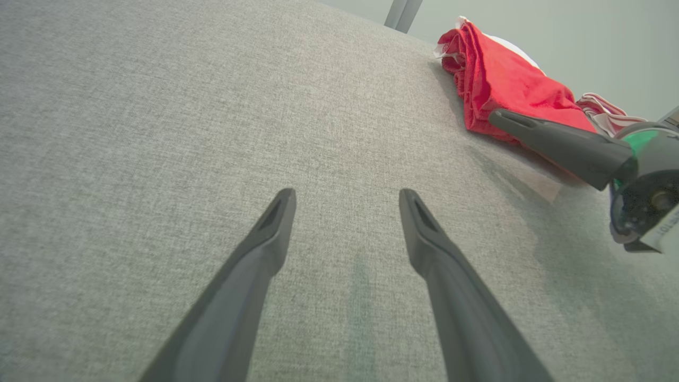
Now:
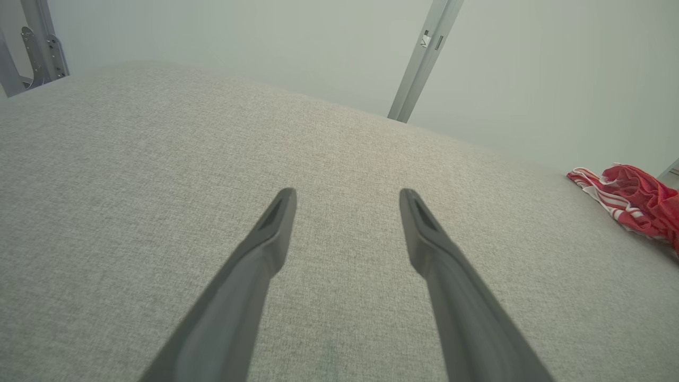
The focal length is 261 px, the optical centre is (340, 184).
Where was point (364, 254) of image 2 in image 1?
[329, 165]
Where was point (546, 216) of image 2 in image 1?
hidden
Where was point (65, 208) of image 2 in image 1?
out of view
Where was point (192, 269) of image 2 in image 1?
[83, 174]
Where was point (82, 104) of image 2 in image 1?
out of view
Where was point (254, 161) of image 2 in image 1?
[191, 48]
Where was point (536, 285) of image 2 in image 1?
[537, 210]
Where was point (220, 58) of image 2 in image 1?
out of view
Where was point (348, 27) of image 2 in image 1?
out of view
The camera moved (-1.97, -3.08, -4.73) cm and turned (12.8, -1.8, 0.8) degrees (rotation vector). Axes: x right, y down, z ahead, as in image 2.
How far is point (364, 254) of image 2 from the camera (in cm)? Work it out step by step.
Same point in image 1: (329, 165)
Lens distortion: small
Corrected for the turn = (329, 165) rotated by (-12.8, 1.8, -0.8) degrees = (337, 224)
Shift in y = 224 - 254 = -30 px
Pixels from centre = 224 - 184 = 40 px
Depth = (focal length * move down - pixels from centre * move ahead) / shift = (261 * (-3.08) - 40 * (-4.73)) / (-30) = (-803.88 - (-189.2)) / (-30) = -614.68 / (-30) = 20.5 cm
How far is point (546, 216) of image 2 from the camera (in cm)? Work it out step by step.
Same point in image 1: hidden, so can't triangulate
Depth by eye ≈ 32.1 cm
